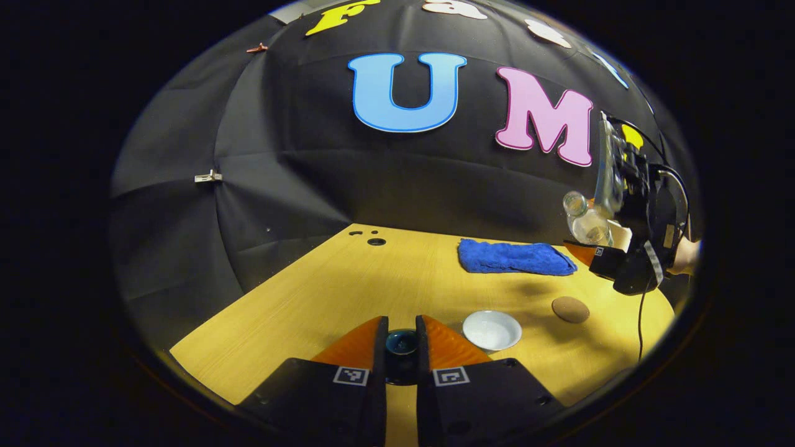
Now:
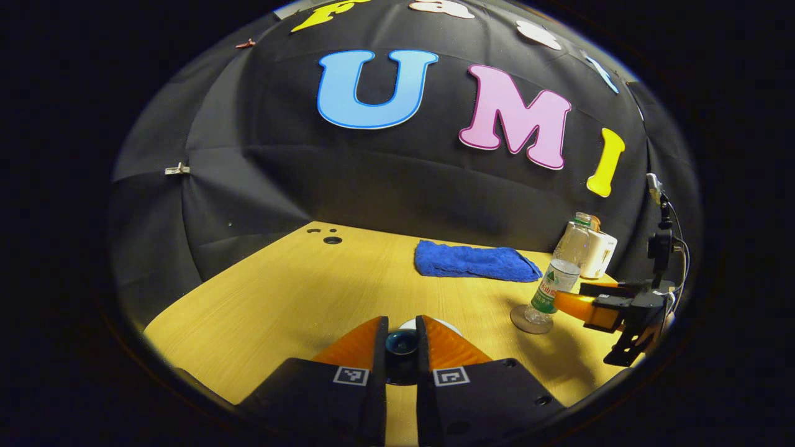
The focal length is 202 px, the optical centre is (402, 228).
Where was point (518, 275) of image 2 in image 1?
[555, 269]
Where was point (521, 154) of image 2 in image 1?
[553, 153]
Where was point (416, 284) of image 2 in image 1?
[464, 281]
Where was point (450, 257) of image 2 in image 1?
[493, 254]
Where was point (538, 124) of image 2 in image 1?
[566, 123]
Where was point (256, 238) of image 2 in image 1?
[296, 241]
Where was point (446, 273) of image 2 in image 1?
[491, 269]
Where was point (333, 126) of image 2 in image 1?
[372, 130]
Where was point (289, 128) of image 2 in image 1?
[325, 132]
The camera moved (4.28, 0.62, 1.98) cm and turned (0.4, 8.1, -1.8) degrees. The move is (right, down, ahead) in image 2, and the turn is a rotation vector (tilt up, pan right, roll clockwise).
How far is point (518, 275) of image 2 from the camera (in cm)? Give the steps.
In image 1: (555, 269)
Lens distortion: too large to triangulate
Depth by eye ~ 42.7 cm
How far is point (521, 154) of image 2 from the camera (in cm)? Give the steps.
In image 1: (553, 153)
Lens distortion: too large to triangulate
Depth by eye ~ 45.2 cm
